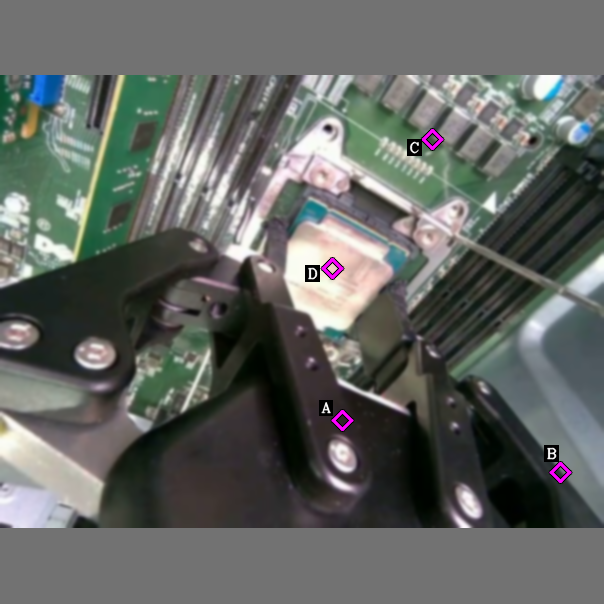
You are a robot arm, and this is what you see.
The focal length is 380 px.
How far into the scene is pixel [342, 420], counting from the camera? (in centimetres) 6.9 centimeters
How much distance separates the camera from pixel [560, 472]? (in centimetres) 9.0 centimeters
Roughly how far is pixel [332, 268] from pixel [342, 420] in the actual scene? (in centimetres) 8.4 centimeters
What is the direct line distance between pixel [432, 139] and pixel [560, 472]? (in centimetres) 10.5 centimeters
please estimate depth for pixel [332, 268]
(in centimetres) 14.5 centimeters
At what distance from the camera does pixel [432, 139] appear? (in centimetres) 12.7 centimeters
